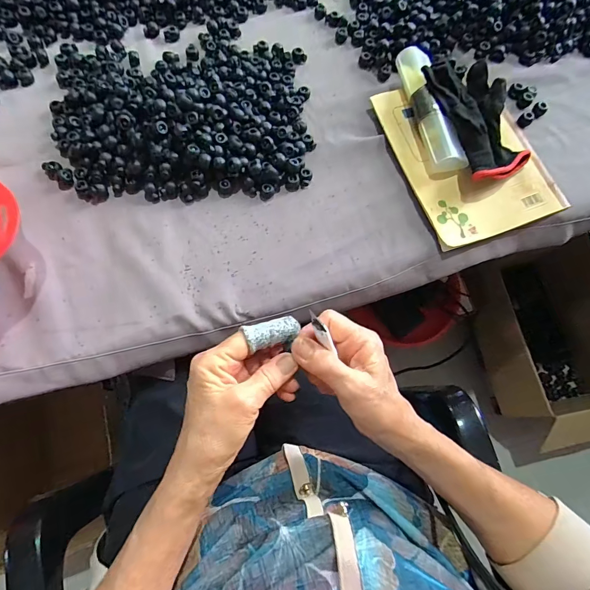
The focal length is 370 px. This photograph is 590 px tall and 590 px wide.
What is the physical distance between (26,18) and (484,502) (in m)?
0.71

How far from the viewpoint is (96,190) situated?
0.38m

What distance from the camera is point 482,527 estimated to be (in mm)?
294

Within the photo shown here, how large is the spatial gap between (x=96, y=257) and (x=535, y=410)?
2.588 ft

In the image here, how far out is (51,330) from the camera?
1.129ft

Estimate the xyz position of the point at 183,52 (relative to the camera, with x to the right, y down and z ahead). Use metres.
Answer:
(-0.139, -0.305, 0.461)

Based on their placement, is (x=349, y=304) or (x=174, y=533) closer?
(x=174, y=533)

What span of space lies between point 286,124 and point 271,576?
421 millimetres

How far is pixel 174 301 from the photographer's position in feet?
1.17

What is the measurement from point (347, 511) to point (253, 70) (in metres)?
0.46

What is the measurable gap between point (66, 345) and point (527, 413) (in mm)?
796

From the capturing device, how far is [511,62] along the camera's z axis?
46.2cm

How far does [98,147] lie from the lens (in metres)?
0.38

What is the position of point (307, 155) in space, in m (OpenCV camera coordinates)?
(0.015, -0.160, 0.420)

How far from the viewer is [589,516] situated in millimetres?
1472

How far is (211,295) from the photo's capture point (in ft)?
1.20

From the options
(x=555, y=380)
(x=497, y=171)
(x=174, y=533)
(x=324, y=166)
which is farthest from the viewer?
(x=555, y=380)

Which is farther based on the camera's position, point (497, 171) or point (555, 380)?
point (555, 380)

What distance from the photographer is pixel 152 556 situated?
0.24 meters

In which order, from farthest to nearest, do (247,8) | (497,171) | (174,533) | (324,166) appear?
(247,8) > (324,166) > (497,171) > (174,533)

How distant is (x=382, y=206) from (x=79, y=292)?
0.33 metres

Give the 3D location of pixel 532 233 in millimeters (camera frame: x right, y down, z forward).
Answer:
(260, -68, 402)

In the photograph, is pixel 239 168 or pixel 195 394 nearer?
pixel 195 394
